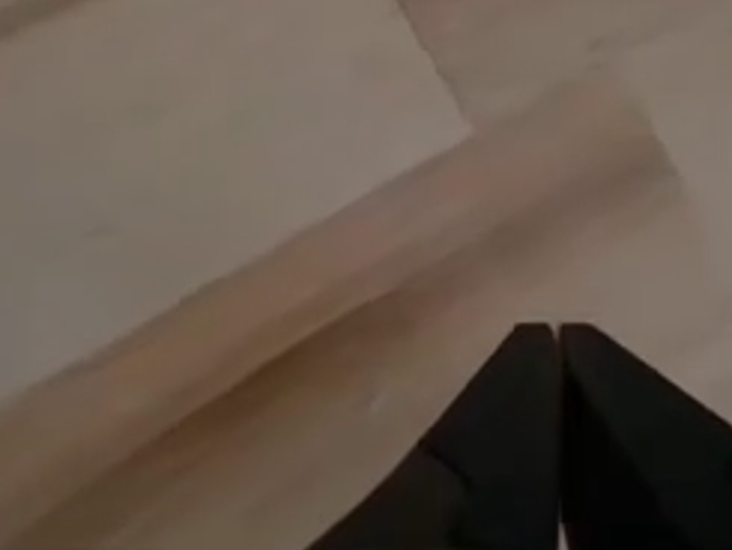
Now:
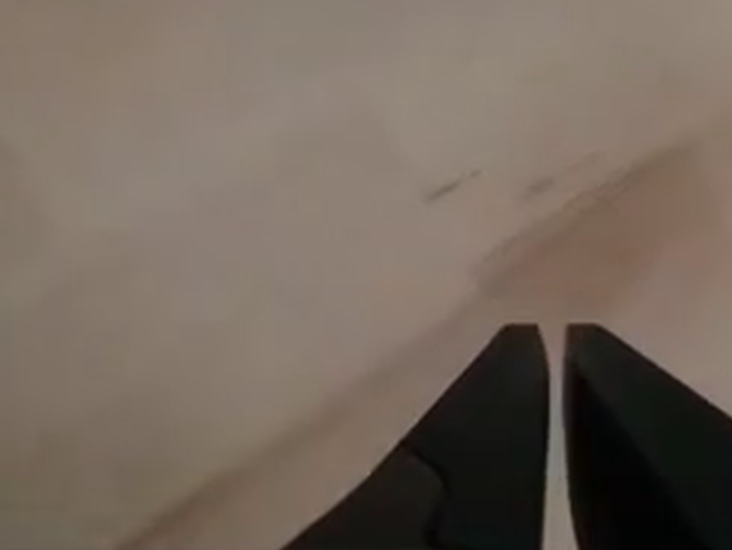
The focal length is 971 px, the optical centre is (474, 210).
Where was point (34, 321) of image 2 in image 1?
out of view
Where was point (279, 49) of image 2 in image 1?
out of view
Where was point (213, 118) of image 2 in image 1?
out of view
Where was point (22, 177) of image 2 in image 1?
[719, 243]
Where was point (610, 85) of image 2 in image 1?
out of view
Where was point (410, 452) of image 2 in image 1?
on the gripper
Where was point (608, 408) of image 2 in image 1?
on the gripper
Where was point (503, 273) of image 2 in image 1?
out of view
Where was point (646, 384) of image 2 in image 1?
on the gripper
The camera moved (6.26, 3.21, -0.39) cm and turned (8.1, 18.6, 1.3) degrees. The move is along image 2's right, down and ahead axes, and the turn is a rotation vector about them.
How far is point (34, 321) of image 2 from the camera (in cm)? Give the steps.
Same point in image 1: out of view, so can't triangulate
Depth ≈ 15.4 cm
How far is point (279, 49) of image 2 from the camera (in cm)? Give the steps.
Same point in image 1: out of view, so can't triangulate
Depth ≈ 18.7 cm
